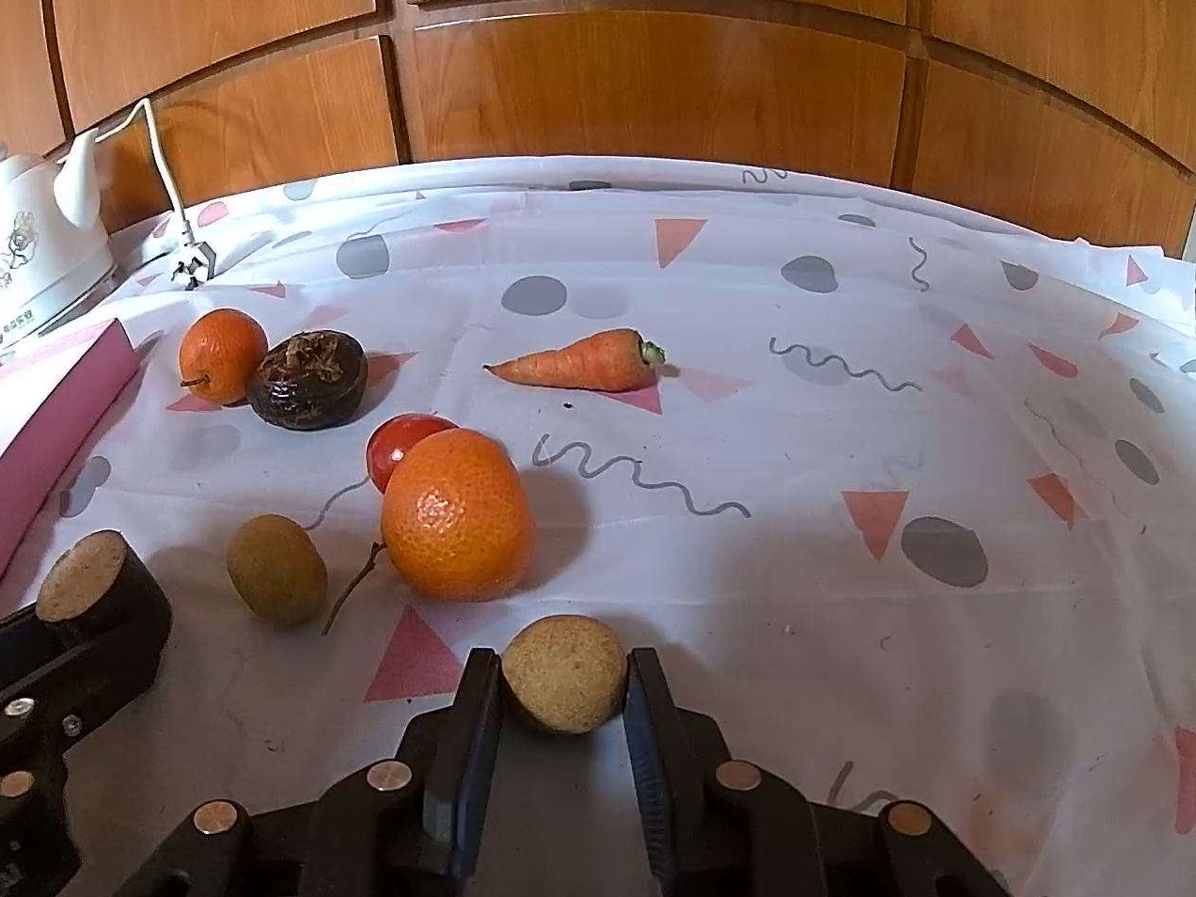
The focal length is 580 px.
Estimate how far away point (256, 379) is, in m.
0.187
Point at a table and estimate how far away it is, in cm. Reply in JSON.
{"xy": [903, 306], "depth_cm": 24.2}
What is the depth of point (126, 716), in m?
0.112
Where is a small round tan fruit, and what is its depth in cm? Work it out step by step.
Location: (564, 672)
Endpoints: (503, 675), (626, 675)
Apparent span = 626 − 503 = 123 px
Actual span ≈ 2.4 cm
Depth = focal length × actual span ÷ apparent span = 580 × 2.4 ÷ 123 = 11.3 cm
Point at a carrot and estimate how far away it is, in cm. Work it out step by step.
Location: (583, 362)
Endpoints: (499, 378), (665, 354)
Apparent span = √((665 − 499)² + (378 − 354)²) = 168 px
Actual span ≈ 6.0 cm
Depth = focal length × actual span ÷ apparent span = 580 × 6.0 ÷ 168 = 20.7 cm
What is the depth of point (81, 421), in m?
0.191
